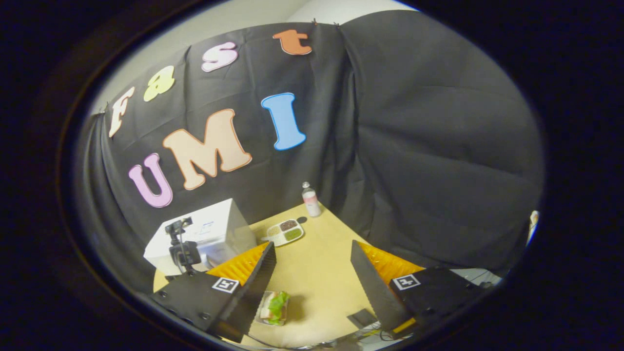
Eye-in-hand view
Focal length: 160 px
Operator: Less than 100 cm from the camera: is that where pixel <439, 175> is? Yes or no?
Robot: Yes
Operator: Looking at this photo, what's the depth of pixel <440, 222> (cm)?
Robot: 57.8 cm
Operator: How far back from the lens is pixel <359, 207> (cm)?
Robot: 100.8 cm
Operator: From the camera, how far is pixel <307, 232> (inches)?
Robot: 24.8 in
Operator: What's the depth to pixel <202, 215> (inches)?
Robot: 18.3 in
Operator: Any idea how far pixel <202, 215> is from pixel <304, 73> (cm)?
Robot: 85.9 cm
